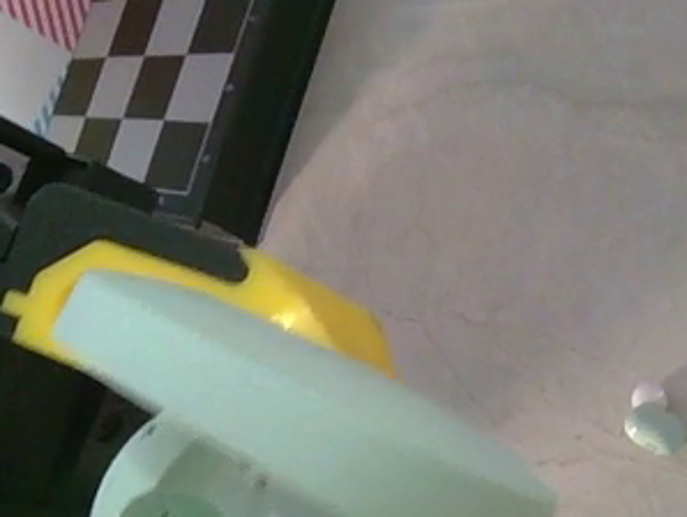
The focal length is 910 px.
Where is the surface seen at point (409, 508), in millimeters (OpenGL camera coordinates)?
(6, -22, -79)

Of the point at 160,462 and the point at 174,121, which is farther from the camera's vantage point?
the point at 174,121

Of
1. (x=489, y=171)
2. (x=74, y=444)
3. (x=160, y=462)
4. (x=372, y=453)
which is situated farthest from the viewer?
(x=489, y=171)

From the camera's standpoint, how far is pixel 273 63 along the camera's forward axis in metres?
0.491

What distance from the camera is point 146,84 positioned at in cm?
53.1

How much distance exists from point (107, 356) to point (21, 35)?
2.117ft

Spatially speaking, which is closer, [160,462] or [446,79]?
[160,462]

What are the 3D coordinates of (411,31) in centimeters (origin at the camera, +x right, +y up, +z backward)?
(3.5, 11.6, -47.5)

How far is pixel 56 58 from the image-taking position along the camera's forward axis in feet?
2.290

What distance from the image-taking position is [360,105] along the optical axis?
0.480m

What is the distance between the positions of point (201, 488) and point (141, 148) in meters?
0.416

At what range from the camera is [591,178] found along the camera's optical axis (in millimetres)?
384

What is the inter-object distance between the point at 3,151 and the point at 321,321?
0.256ft

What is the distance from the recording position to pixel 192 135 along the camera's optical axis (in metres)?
0.490

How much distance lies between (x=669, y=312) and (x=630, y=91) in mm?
99

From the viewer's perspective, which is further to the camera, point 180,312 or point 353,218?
point 353,218

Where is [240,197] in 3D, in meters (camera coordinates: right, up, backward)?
(-0.055, 0.032, -0.484)

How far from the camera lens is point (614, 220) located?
37.2 centimetres

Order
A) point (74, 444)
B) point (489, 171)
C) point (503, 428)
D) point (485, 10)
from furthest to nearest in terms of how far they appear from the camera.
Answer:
point (485, 10), point (489, 171), point (503, 428), point (74, 444)

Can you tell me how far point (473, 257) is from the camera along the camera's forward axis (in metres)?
0.407

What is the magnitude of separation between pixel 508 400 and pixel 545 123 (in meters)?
0.124

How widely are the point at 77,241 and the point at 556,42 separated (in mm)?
324

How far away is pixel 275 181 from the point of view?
50.0cm
